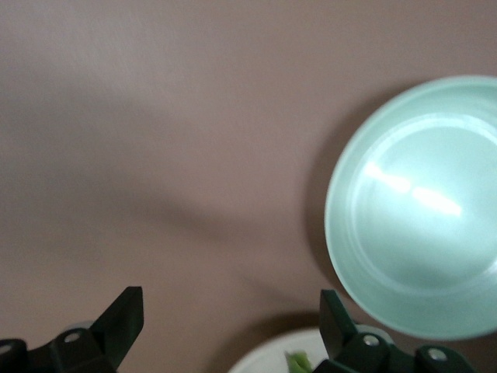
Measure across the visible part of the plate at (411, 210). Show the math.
Real span ≈ 18.6 cm
Opposite edges: (410, 89), (410, 334)
Apparent span = 334 − 89 = 245 px
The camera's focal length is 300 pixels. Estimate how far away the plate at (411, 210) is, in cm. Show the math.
Distance = focal length × real span ÷ apparent span = 300 × 18.6 ÷ 245 = 22.8 cm
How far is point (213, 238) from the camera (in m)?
0.247
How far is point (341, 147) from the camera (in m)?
0.239
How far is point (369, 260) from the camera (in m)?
0.241
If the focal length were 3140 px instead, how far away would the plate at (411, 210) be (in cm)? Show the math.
Distance = focal length × real span ÷ apparent span = 3140 × 18.6 ÷ 245 = 238.4 cm
